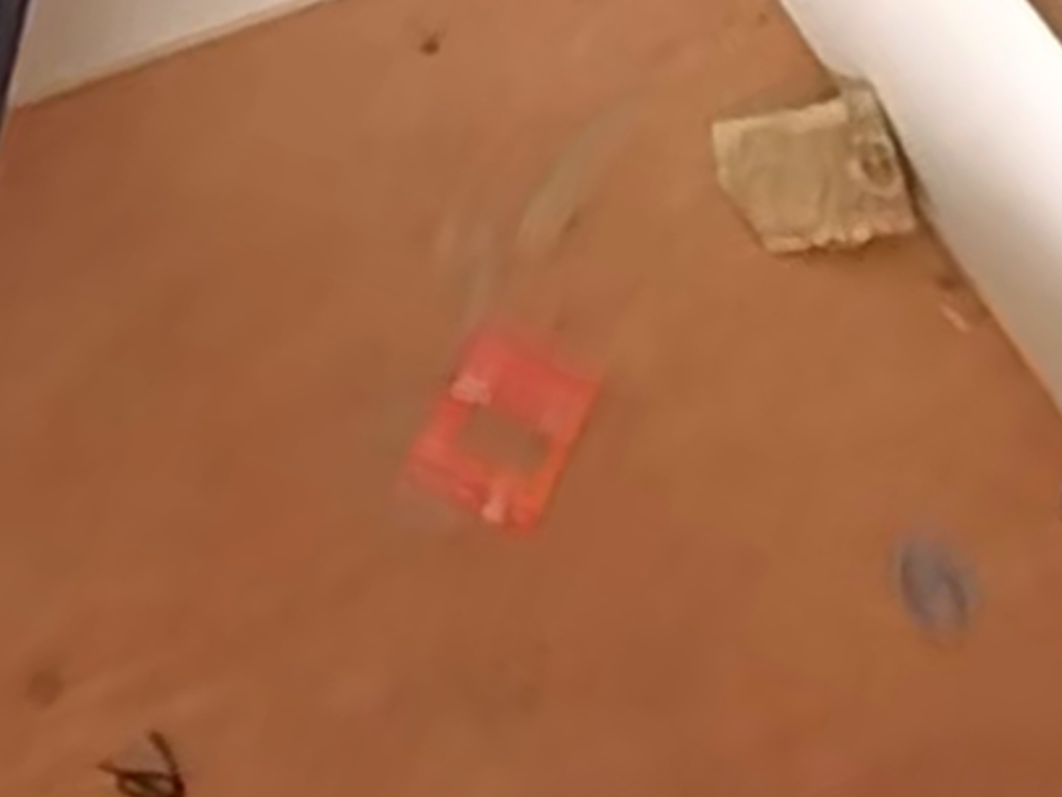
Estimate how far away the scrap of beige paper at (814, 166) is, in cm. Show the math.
Opposite edges: (728, 200), (897, 144)
Real size ~ 5.6 cm
Size in the image = sqrt((897 - 728)**2 + (200 - 144)**2) = 178 px
Focal length ~ 1980 px
Depth = focal length * real size / size in the image = 1980 * 5.6 / 178 = 62.3 cm
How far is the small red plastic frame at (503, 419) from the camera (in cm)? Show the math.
Opposite edges: (547, 347), (463, 509)
Real size ~ 5.4 cm
Size in the image = sqrt((547 - 463)**2 + (509 - 347)**2) = 182 px
Depth = focal length * real size / size in the image = 1980 * 5.4 / 182 = 58.7 cm
